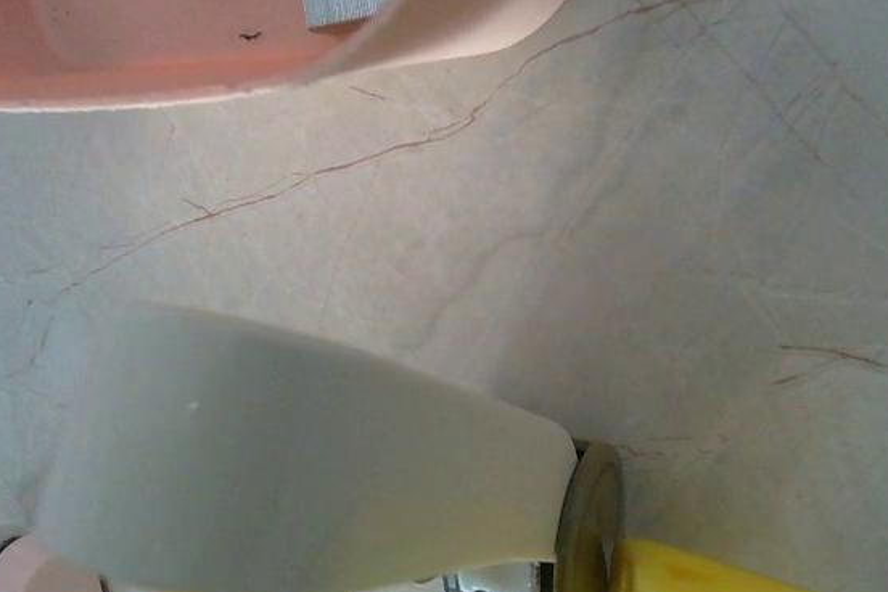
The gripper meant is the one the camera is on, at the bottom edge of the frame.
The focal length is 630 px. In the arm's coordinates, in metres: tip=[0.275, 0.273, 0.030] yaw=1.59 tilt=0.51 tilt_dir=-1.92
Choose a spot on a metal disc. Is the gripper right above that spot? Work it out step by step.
Metal disc: pixel (589, 533)
Spot straight below the gripper: (475, 573)
Error right in the image: about 0.016 m
Error up in the image: about 0.012 m
Image right, in the arm's axes = (cos(yaw), sin(yaw)) = (cos(1.59), sin(1.59)) = (-0.019, 1.000)
Image up, in the arm's axes = (-sin(yaw), cos(yaw)) = (-1.000, -0.019)
Move = error right * image right + error up * image up = 0.016 * (-0.019, 1.000) + 0.012 * (-1.000, -0.019) = (-0.012, 0.016) m
Target = tip + move = (0.275, 0.273) + (-0.012, 0.016) = (0.263, 0.289) m
Length of the move = sqrt((-0.012)^2 + 0.016^2) = 0.02000 m
Lined up (within 0.02 m)? 0.02000 >= 0.02, so no
